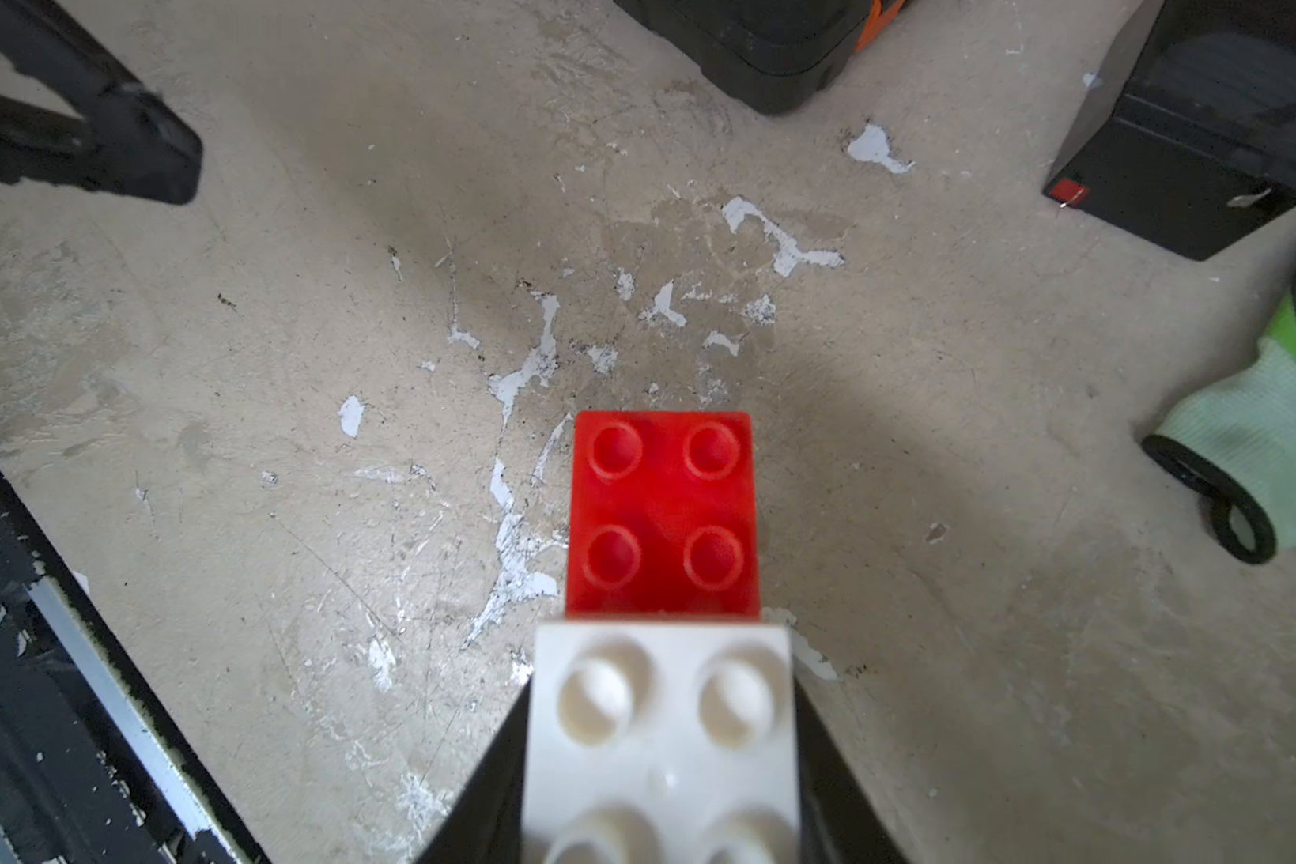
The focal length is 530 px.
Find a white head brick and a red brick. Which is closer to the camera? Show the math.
White head brick: at (661, 703), depth ≈ 6.5 cm
Red brick: at (661, 516), depth ≈ 8.9 cm
Comparison: 6.5 < 8.9
Closer to the camera: white head brick
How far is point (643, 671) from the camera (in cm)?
6.6
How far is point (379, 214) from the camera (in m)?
0.272
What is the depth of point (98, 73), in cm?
8.7
